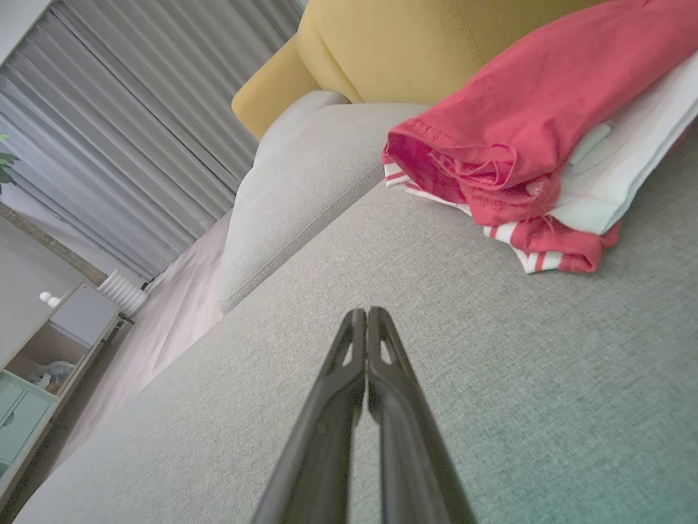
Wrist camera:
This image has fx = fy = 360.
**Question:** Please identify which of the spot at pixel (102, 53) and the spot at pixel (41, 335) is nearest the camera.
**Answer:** The spot at pixel (41, 335) sits closer.

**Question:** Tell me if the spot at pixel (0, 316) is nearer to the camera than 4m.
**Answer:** yes

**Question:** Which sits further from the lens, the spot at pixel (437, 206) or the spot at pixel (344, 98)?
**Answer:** The spot at pixel (344, 98), it's more distant.

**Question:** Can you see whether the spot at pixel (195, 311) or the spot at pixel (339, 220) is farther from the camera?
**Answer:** The spot at pixel (195, 311) is deeper.

